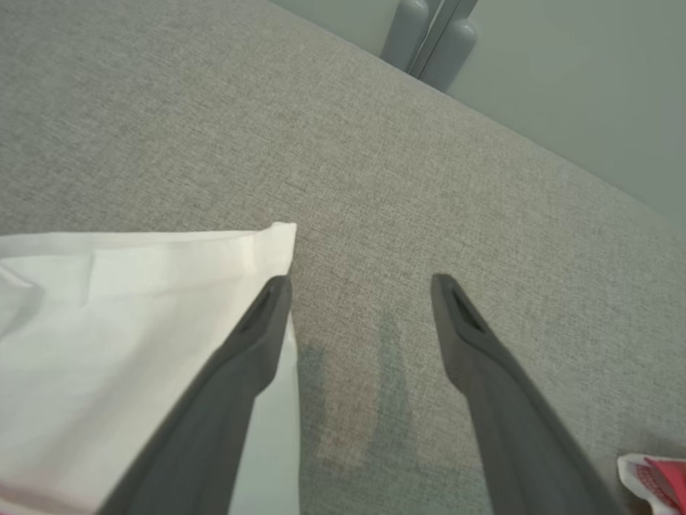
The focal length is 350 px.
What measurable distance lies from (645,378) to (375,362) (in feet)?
0.50

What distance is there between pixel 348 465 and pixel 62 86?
20.8 cm

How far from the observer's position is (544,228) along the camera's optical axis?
19.9 cm

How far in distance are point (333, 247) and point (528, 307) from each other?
0.10 meters

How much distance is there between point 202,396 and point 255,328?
0.02 metres

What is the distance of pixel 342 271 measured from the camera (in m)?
0.16

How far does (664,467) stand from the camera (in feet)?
0.49

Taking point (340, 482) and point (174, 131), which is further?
point (174, 131)

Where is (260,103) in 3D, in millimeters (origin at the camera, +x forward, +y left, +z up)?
(181, 42, 79)

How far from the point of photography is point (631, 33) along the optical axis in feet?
1.15

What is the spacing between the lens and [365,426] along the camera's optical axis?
0.466 feet

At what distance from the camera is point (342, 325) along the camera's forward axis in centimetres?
15.2

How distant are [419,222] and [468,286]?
0.04 m

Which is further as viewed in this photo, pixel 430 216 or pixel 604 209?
pixel 604 209

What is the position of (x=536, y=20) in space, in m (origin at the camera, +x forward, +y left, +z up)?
(0.381, -0.216, 0.265)

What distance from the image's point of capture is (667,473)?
145mm

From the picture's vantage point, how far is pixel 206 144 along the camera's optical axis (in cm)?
16.5

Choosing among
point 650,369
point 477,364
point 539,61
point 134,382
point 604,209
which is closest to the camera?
point 477,364

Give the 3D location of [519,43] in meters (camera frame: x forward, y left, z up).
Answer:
(0.411, -0.212, 0.256)

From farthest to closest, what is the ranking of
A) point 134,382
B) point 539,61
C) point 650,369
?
1. point 539,61
2. point 650,369
3. point 134,382

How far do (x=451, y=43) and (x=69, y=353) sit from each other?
501mm

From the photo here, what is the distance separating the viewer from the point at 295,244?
0.16 metres

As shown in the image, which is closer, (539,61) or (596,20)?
(596,20)
